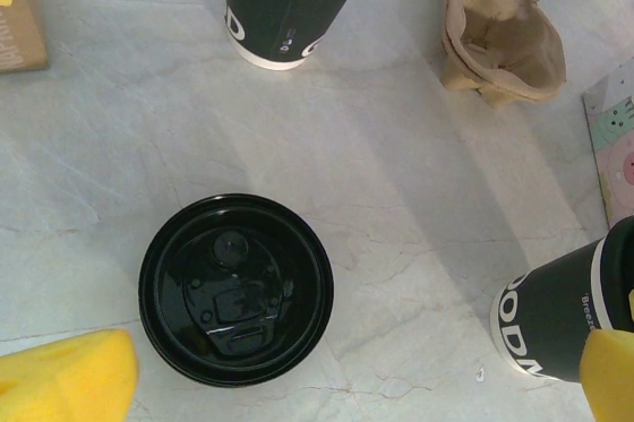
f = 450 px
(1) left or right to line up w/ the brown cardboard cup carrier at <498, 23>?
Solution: Right for the brown cardboard cup carrier at <498, 23>.
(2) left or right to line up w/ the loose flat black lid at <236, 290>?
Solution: Left for the loose flat black lid at <236, 290>.
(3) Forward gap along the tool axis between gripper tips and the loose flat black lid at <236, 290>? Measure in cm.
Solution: 10.8 centimetres more.
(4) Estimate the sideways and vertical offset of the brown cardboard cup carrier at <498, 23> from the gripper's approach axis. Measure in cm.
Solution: Go 12.0 centimetres right and 3.3 centimetres up.
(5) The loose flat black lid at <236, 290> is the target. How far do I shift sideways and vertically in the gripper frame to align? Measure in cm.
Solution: It's 6.0 centimetres left and 7.0 centimetres down in the gripper's frame.
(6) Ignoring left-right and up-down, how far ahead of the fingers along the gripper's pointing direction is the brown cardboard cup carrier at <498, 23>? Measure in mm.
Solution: 325 millimetres.
